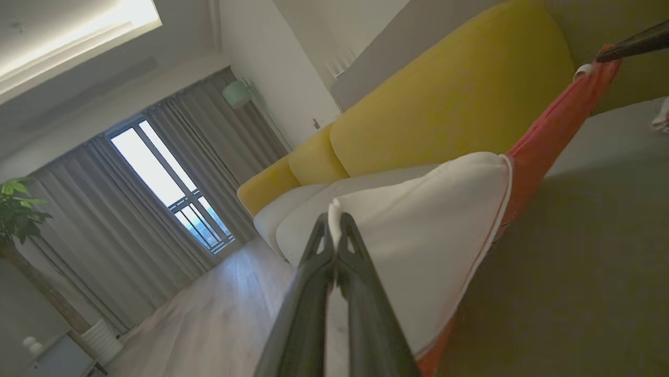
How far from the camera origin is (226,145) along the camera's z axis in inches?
133.39

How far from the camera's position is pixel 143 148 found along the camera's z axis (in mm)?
3148

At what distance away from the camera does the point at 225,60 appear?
3.310m

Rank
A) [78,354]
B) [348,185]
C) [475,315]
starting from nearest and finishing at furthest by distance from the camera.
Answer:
1. [475,315]
2. [348,185]
3. [78,354]

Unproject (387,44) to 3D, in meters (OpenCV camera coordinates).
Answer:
(0.249, -0.734, 1.196)

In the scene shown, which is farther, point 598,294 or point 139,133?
point 139,133

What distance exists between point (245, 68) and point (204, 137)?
1047mm

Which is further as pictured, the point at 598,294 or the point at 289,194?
the point at 289,194

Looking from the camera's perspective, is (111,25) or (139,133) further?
(139,133)

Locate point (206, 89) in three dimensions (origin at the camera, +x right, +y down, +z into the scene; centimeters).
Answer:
(-167.6, -144.7, 330.3)

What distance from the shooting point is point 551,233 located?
0.313m

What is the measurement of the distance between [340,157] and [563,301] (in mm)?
1419

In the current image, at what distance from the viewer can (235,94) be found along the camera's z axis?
288.3 centimetres

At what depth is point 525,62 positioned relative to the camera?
1.991 ft

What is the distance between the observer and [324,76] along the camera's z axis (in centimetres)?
180.6

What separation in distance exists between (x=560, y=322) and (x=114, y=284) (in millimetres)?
4000

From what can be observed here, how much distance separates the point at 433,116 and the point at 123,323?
3941mm

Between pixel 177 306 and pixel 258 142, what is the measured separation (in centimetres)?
219.8

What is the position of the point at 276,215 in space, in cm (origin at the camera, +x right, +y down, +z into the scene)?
(-40.3, 11.0, 176.7)

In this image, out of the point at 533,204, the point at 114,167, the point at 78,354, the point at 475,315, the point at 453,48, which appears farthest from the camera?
the point at 114,167

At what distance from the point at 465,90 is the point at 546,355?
0.665 meters

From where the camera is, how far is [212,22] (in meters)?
2.719

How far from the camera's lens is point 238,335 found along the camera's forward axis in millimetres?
1370
